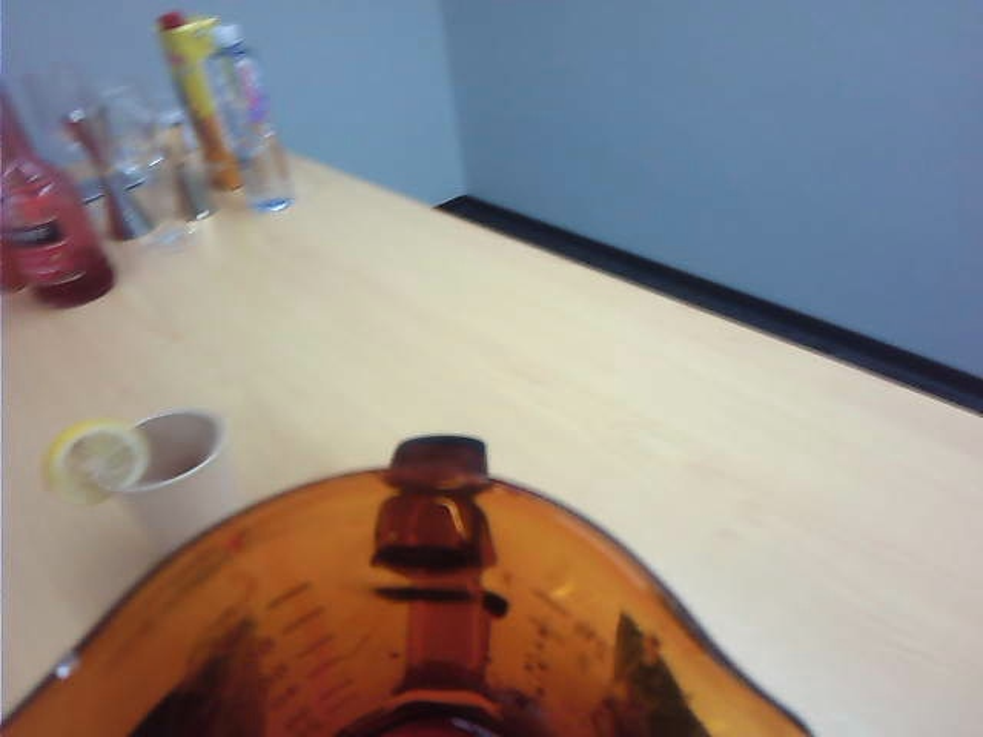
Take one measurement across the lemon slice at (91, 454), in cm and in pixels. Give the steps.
Physical size ≈ 4.6 cm
Edges: (77, 424), (110, 492)
Size in the image = √((110 - 77)² + (492 - 424)²) = 76 px
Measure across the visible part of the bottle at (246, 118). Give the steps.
Physical size ≈ 6.5 cm
Edges: (223, 125), (268, 112)
Size in the image = √((268 - 223)² + (125 - 112)²) = 47 px
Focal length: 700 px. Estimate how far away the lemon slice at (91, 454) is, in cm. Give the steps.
Depth = focal length × physical size / size in the image = 700 × 4.6 / 76 = 42.4 cm
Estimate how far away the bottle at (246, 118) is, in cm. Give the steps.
Depth = focal length × physical size / size in the image = 700 × 6.5 / 47 = 96.8 cm
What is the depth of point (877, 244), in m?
1.529
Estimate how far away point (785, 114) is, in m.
1.578
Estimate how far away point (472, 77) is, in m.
2.509
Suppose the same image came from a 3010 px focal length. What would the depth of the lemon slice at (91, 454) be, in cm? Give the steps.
Depth = focal length × physical size / size in the image = 3010 × 4.6 / 76 = 182.2 cm
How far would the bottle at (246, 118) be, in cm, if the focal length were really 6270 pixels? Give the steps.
Depth = focal length × physical size / size in the image = 6270 × 6.5 / 47 = 867.1 cm
